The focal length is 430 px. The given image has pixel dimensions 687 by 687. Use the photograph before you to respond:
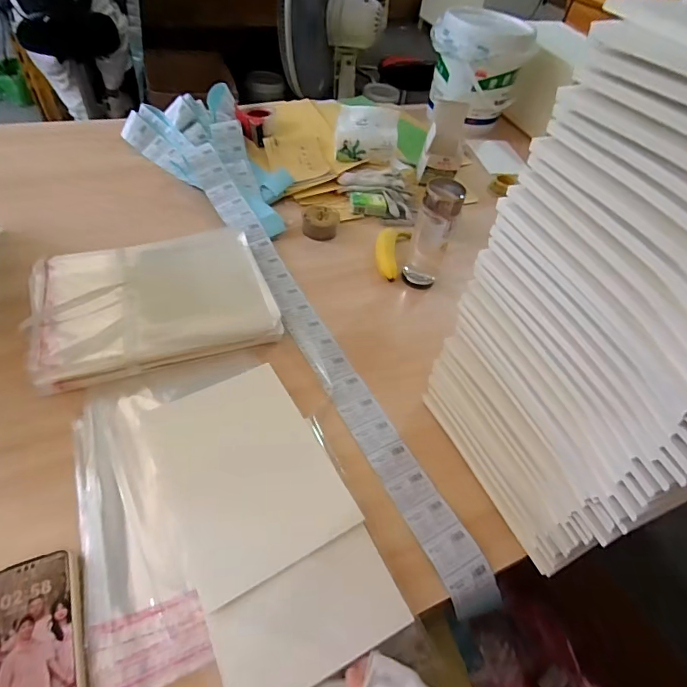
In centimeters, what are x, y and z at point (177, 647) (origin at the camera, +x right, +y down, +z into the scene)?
(-16.0, 29.3, 41.2)

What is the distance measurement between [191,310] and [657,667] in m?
1.076

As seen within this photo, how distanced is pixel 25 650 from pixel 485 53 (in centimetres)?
139.9

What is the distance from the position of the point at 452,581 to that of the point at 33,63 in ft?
8.857

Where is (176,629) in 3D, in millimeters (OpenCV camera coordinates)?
(-164, 280, 420)

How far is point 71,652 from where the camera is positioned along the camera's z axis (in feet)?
1.289

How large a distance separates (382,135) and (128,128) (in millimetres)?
593

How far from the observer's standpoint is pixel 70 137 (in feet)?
3.004

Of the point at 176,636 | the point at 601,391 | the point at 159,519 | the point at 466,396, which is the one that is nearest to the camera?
the point at 601,391

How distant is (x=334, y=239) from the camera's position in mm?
851

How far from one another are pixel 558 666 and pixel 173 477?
0.980m

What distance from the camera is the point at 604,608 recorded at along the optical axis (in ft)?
2.939

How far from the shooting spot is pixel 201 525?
0.476 meters

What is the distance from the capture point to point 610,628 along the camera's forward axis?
0.887 m

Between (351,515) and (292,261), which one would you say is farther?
(292,261)

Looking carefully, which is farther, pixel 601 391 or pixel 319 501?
pixel 319 501

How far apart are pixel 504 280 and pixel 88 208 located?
0.768 metres

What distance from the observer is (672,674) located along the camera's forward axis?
31.25 inches

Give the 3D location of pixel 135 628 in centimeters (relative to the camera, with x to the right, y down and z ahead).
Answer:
(-20.2, 27.7, 41.6)

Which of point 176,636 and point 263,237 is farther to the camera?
point 263,237

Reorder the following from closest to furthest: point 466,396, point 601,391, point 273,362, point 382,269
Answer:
point 601,391 < point 466,396 < point 273,362 < point 382,269

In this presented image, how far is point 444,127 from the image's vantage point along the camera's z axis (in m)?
0.944

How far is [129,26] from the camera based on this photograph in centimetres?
206.7
